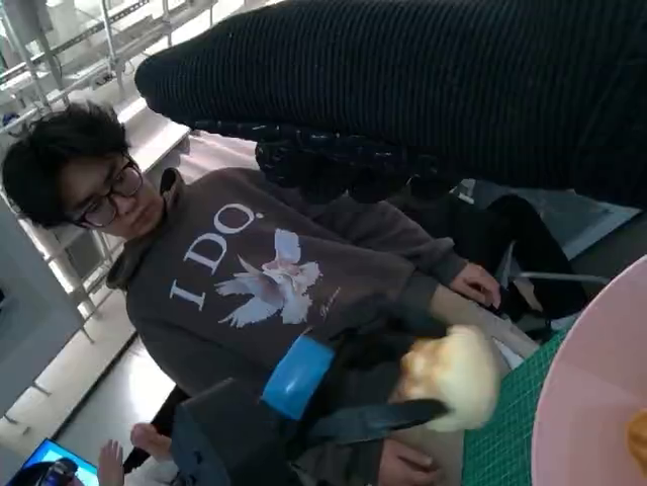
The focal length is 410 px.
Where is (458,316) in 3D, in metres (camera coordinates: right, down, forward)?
(0.221, 0.121, 0.659)

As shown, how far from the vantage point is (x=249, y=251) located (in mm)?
657

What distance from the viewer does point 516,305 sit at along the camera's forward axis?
6.297 ft

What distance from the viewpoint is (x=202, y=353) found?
625 mm

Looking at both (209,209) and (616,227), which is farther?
(616,227)

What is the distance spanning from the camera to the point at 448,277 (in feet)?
2.347

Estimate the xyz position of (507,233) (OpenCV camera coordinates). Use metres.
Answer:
(0.643, -0.029, 1.406)

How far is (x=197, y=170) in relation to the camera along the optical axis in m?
3.892

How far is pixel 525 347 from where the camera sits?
2.152 feet

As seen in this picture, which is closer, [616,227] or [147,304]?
[147,304]

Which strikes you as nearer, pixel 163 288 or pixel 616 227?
pixel 163 288

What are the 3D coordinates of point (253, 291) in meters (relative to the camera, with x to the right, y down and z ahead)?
(-0.107, 0.076, 0.629)

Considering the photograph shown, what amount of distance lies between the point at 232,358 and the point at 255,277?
4.98 inches

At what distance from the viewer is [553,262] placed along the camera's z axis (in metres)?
1.510

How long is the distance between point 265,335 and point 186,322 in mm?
132

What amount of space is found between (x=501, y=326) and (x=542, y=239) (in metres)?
1.015

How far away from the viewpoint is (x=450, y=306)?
0.667 meters

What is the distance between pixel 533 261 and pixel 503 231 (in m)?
0.267

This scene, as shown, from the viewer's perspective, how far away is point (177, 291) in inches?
25.50

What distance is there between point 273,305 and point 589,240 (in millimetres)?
1740

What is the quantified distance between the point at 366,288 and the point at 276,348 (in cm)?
16.4
